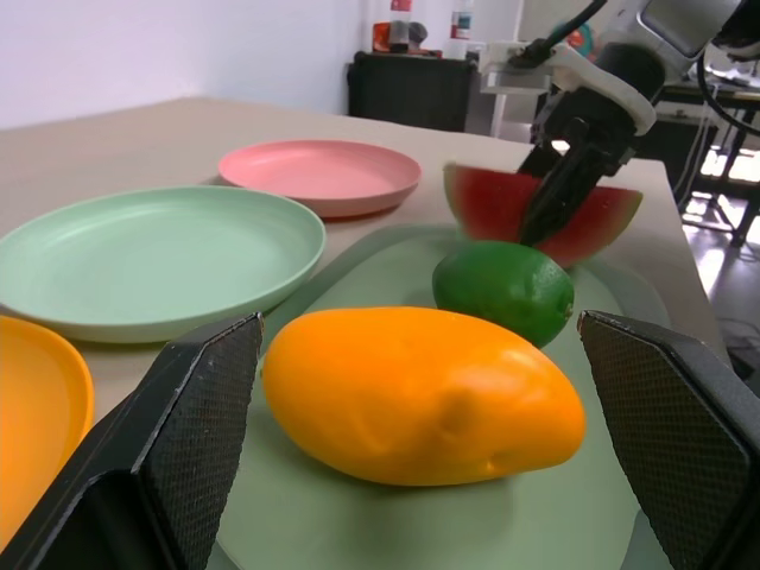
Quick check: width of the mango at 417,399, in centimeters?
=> 6.2 cm
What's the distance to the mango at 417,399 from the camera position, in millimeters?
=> 139 mm
